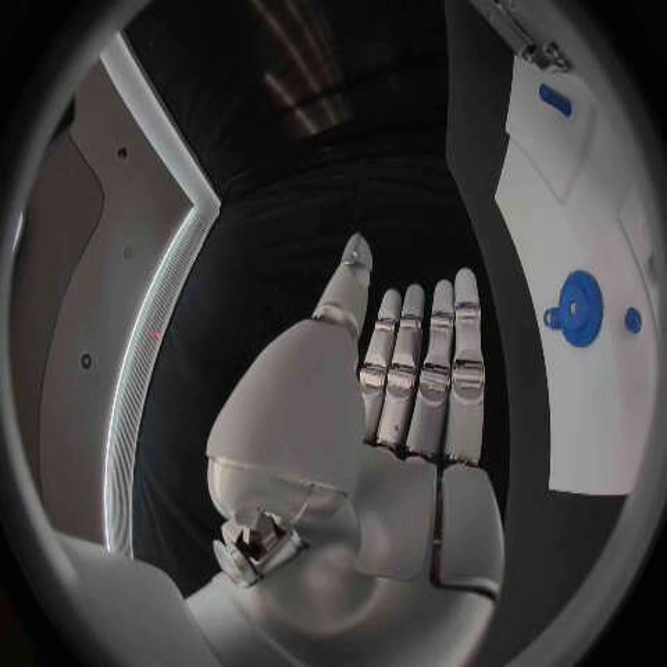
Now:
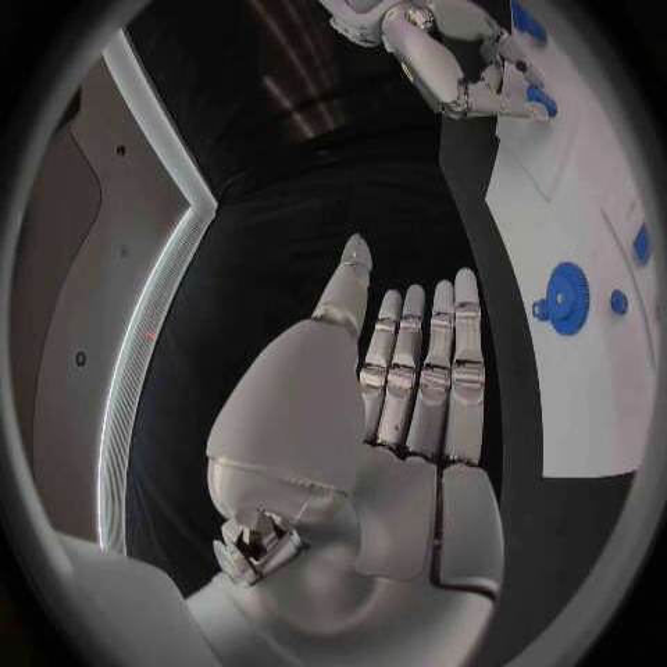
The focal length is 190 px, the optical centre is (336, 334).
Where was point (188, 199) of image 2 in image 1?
[190, 199]
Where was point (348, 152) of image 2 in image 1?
[351, 148]
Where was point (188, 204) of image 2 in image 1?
[191, 204]
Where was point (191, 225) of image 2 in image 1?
[194, 225]
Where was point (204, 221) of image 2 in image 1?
[208, 221]
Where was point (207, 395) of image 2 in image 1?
[211, 396]
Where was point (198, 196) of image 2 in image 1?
[200, 196]
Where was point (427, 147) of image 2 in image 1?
[432, 143]
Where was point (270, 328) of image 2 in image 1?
[273, 329]
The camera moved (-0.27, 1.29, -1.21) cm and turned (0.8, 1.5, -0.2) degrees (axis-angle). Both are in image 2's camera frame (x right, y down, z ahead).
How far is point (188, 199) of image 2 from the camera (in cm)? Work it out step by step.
In image 1: (190, 199)
Lens distortion: too large to triangulate
Depth by eye ~ 123.2 cm
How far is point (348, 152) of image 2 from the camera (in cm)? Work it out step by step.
In image 1: (351, 148)
Lens distortion: small
Without the rotation = (351, 148) rotated by (-0.8, -1.5, 0.2) degrees = (346, 153)
Shift in x = 346 - 348 = -2 px, too small to triangulate
Depth by eye ~ 94.6 cm
